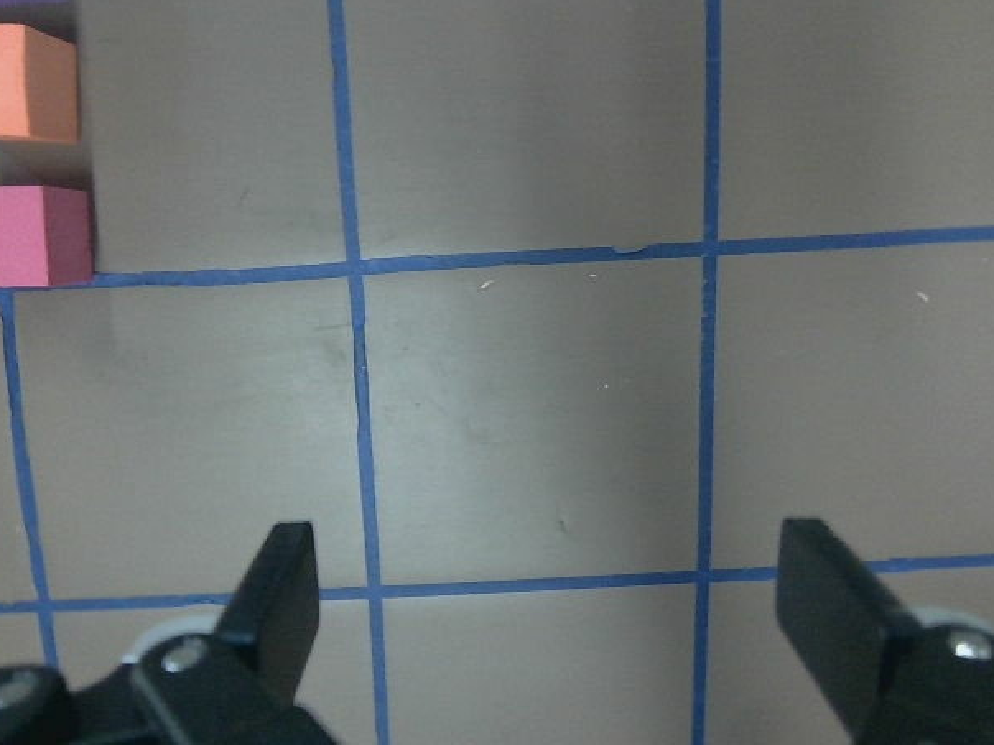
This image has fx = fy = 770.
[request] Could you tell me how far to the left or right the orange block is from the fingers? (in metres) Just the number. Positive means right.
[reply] -0.289
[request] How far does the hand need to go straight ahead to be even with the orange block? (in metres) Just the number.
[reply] 0.302
